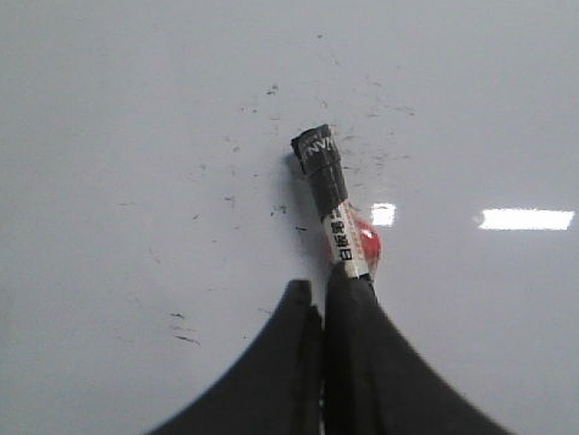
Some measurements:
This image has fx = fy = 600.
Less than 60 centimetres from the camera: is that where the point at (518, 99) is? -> Yes
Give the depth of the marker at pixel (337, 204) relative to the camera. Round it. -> The distance between the camera and the marker at pixel (337, 204) comes out to 30 centimetres.
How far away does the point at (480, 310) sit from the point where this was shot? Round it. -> The distance between the camera and the point at (480, 310) comes out to 33 centimetres.
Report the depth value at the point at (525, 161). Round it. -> The distance between the camera and the point at (525, 161) comes out to 33 centimetres.
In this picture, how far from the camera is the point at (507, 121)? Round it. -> The distance between the lens and the point at (507, 121) is 33 centimetres.
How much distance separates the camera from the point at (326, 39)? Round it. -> The photo places the point at (326, 39) at a depth of 34 centimetres.
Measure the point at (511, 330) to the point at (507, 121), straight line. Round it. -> The direct distance between the point at (511, 330) and the point at (507, 121) works out to 12 centimetres.
